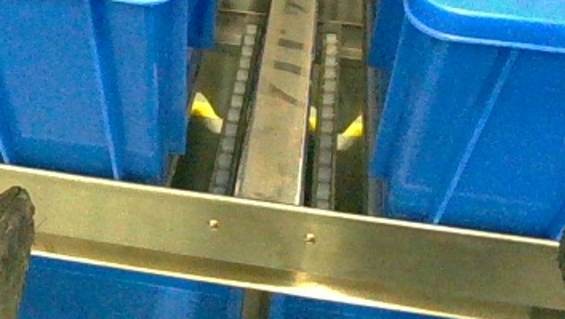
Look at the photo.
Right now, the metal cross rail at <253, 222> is 9.8 inches from the gripper tips.
